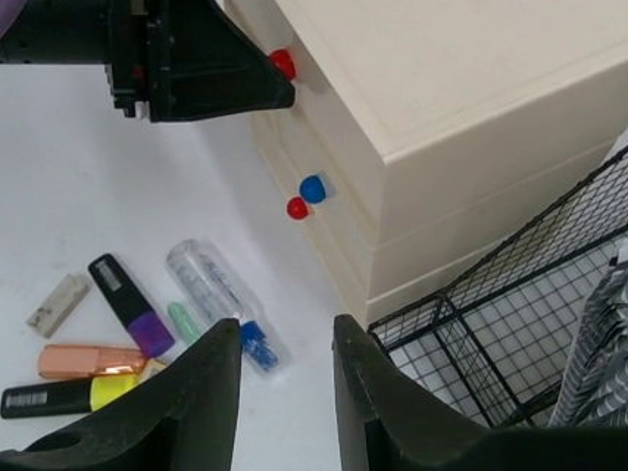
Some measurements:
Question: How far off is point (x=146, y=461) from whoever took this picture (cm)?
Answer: 6.5 centimeters

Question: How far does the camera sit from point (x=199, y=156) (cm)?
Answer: 55.5 centimeters

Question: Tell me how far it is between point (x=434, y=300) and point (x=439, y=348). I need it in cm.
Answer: 3.8 centimeters

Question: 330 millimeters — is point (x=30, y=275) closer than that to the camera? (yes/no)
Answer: no

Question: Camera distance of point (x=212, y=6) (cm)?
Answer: 28.2 centimeters

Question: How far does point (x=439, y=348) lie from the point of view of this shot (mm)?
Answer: 454 millimeters

